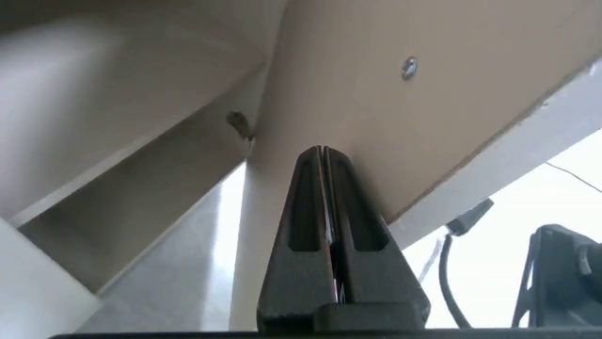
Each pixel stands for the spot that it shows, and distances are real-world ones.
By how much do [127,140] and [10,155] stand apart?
96mm

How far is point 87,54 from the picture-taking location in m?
0.361

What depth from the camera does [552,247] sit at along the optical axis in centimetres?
38.3

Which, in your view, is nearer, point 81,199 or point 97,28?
point 97,28

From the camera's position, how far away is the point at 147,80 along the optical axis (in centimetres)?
37.9

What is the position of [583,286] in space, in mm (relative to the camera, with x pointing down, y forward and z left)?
(133, 358, -334)

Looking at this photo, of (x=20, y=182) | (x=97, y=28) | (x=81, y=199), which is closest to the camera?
(x=20, y=182)

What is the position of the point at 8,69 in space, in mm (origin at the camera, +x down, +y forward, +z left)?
(-108, 313, 301)

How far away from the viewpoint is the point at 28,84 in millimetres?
312

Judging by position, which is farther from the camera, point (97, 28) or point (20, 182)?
point (97, 28)

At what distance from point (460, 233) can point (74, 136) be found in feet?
3.054

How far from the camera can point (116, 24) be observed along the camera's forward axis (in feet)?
1.314

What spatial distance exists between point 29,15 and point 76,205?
308mm

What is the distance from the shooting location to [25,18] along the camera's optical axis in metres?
0.355

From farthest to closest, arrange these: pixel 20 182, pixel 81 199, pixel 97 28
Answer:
pixel 81 199 > pixel 97 28 > pixel 20 182

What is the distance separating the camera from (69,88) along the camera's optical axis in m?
0.329

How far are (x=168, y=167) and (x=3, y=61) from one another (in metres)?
0.322

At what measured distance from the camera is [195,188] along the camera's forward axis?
24.72 inches

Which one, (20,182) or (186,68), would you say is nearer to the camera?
(20,182)

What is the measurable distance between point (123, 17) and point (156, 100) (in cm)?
14.4

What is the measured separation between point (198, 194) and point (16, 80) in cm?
35.7

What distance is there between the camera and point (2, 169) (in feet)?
0.873

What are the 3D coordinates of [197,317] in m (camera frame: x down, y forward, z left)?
(0.295, 0.624, 0.213)
